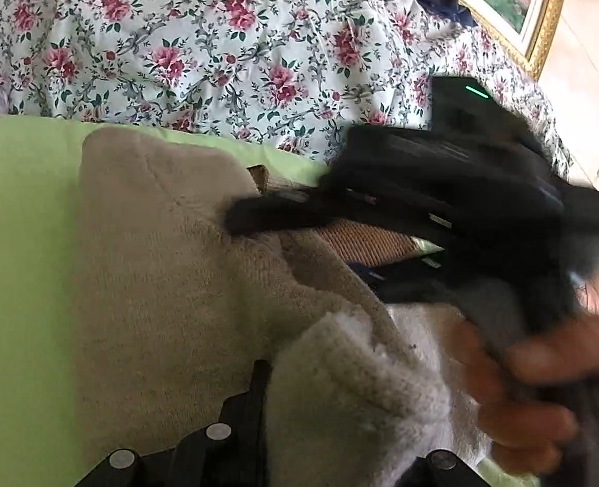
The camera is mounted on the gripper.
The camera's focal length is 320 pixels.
**I'm trying to figure out if the point at (341, 409) or the beige knit garment at (166, 294) is closer to the camera. Which? Return JSON.**
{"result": "point at (341, 409)"}

**Note to self: check how much farther the floral quilt at (212, 37) is from the camera than the point at (364, 409). Measure in mm. Return JSON.**
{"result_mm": 242}

**Which one is closer to the lens, the point at (99, 71) or the point at (18, 238), in this image? Return JSON.**
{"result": "point at (18, 238)"}

**Given the point at (286, 62) and the point at (501, 265), return the one closer to the camera. Return JSON.**
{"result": "point at (501, 265)"}

**What is the distance between the camera and the point at (241, 33) (mm)? Return JSON.**
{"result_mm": 313}

